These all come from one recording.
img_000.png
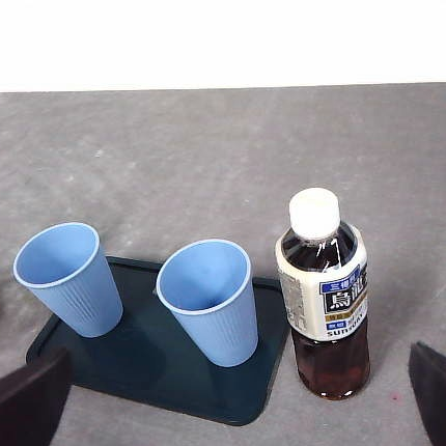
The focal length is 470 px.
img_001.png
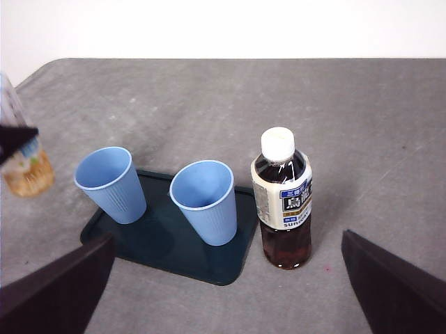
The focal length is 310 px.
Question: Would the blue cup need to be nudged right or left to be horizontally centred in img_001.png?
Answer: right

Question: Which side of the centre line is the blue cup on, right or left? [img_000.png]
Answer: left

